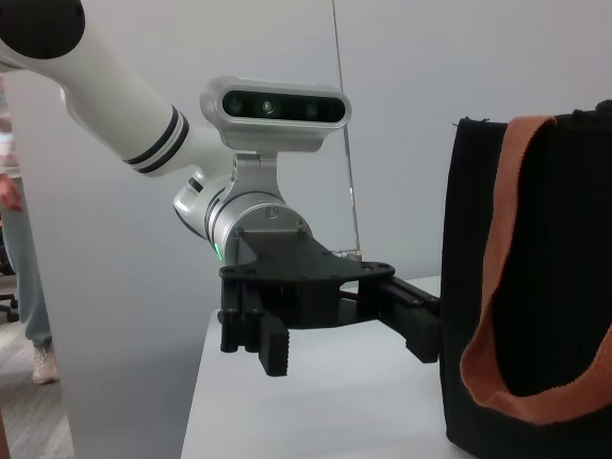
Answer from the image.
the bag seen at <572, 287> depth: 309 millimetres
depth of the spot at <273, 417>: 497 millimetres
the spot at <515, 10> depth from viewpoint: 791 millimetres
